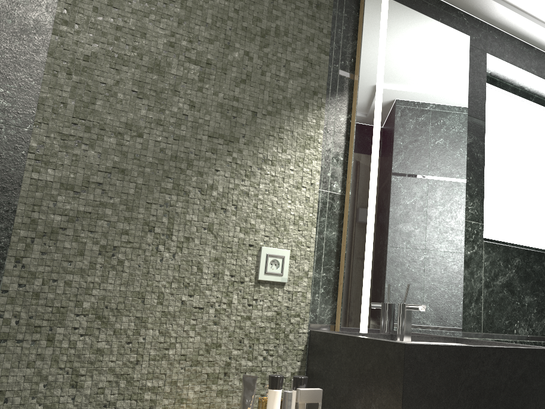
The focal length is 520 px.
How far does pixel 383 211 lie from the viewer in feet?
7.45

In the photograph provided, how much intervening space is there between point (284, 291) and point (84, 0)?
1.26 meters

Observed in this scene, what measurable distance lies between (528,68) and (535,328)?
152 cm

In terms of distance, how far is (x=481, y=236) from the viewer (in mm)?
2561

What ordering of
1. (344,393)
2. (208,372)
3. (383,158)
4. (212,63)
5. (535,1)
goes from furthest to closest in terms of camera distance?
1. (535,1)
2. (383,158)
3. (212,63)
4. (208,372)
5. (344,393)

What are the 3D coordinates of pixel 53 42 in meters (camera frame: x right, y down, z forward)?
(-0.71, -0.54, 1.86)

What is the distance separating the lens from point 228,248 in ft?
6.59

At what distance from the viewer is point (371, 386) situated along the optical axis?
5.44 feet

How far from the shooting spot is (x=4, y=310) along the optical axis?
1.71 meters

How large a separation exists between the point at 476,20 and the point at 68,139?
85.7 inches

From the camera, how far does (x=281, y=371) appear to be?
2024 mm

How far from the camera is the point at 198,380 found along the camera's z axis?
1.90 metres

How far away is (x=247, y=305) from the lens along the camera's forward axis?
200 cm

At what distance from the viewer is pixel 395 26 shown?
2.44m

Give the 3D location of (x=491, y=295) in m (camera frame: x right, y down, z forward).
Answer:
(1.11, 0.47, 2.54)

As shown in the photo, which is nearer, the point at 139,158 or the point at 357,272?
the point at 139,158

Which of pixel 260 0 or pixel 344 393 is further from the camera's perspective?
pixel 260 0

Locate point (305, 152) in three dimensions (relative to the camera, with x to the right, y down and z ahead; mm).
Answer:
(140, -221, 2196)

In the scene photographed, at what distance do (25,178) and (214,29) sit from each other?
87 centimetres

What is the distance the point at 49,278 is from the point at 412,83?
1724 millimetres

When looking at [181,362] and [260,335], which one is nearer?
[181,362]

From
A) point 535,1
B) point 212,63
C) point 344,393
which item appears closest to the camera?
point 344,393

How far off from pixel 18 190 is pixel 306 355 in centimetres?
116
